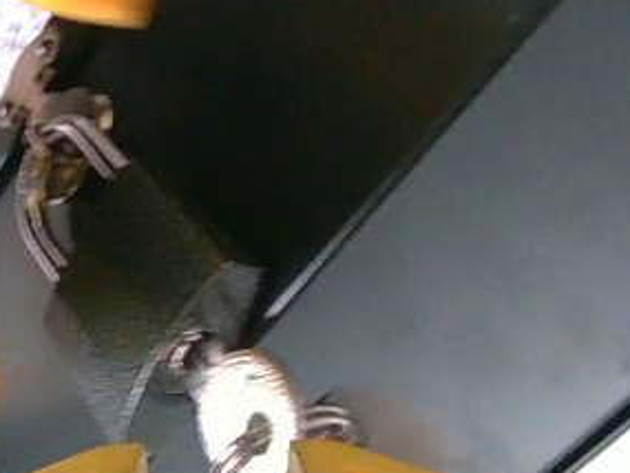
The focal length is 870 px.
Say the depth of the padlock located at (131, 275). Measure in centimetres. 12.8 cm.
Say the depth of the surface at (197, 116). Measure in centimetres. 13.3 cm.
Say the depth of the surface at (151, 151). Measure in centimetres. 13.9 cm.
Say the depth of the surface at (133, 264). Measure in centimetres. 12.8 cm.
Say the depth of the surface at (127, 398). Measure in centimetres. 12.4 cm.
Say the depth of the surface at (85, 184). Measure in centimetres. 14.0 cm.
